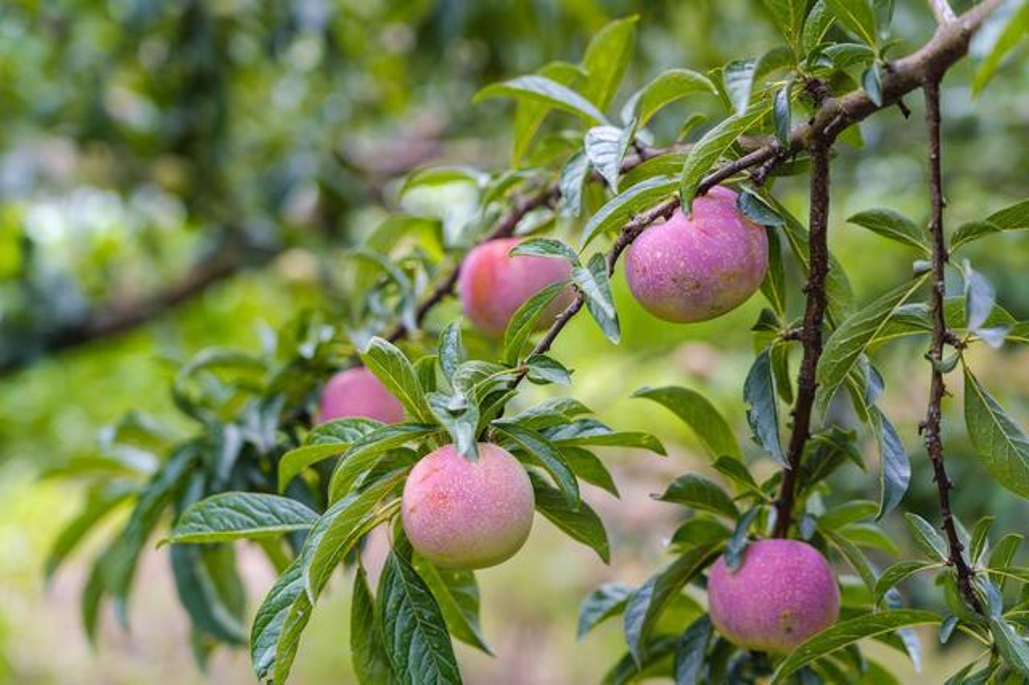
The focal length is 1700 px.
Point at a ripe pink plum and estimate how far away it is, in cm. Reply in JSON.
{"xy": [698, 261], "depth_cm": 61.9}
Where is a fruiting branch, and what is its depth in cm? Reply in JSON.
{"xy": [936, 349], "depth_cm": 58.6}
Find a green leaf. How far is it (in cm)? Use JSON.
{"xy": [145, 523], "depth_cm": 83.8}
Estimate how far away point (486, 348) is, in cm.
84.0
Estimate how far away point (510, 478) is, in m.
0.611
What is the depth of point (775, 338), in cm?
66.3
